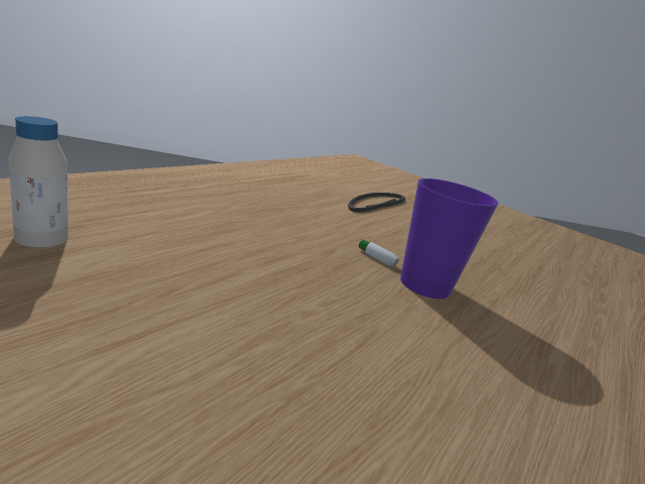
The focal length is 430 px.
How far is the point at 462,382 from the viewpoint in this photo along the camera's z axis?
1.114 ft

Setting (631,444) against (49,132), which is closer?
(631,444)

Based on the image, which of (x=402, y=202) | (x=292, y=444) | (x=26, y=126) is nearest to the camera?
(x=292, y=444)

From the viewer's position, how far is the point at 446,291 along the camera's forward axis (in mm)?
464

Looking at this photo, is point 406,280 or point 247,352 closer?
point 247,352

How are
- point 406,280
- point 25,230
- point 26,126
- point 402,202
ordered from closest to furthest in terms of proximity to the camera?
point 26,126, point 25,230, point 406,280, point 402,202

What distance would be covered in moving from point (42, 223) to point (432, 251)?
36.5cm

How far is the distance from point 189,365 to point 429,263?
0.849ft

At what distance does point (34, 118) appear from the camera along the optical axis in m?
0.371

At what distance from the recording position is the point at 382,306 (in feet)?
1.394

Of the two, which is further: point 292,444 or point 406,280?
point 406,280

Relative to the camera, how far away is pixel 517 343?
414 millimetres

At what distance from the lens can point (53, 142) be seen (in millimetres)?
373

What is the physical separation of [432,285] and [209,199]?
0.324 metres

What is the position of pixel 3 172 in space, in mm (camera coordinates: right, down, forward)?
(-1681, -364, 2287)

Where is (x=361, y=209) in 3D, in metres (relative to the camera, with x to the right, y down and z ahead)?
(0.061, -0.052, 0.683)

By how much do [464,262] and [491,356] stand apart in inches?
4.08

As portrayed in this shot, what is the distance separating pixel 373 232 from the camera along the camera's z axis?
2.013 feet

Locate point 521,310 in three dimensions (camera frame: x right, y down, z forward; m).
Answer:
(0.221, 0.076, 0.483)

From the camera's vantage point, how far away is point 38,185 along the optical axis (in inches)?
14.54

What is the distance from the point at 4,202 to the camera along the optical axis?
1.505 feet

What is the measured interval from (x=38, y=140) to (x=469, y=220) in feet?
1.271

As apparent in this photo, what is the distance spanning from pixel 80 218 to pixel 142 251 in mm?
97
